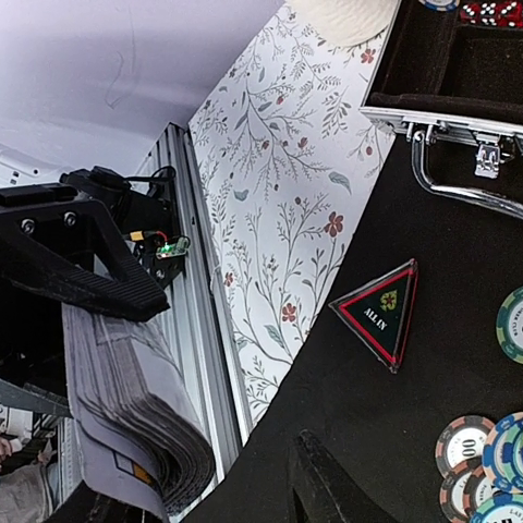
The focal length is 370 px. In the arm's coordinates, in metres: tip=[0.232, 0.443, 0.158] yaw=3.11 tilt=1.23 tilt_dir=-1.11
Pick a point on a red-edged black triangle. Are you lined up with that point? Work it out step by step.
Red-edged black triangle: pixel (376, 311)
Spot straight below the gripper: (214, 449)
Gap right in the image: about -0.014 m (measured in the arm's xy plane; from this camera angle, the point appears right of the landing spot)
Gap up in the image: about 0.079 m
Image right, in the arm's axes = (cos(yaw), sin(yaw)) = (cos(3.11), sin(3.11)) = (-1.000, 0.032)
Image up, in the arm's axes = (-sin(yaw), cos(yaw)) = (-0.032, -1.000)
Move = gap right * image right + gap up * image up = -0.014 * (-1.000, 0.032) + 0.079 * (-0.032, -1.000) = (0.011, -0.079) m
Target = tip + move = (0.232, 0.443) + (0.011, -0.079) = (0.243, 0.364) m
Length of the move = sqrt(0.011^2 + (-0.079)^2) = 0.080 m
Lined up (within 0.02 m)? 0.080 >= 0.02, so no
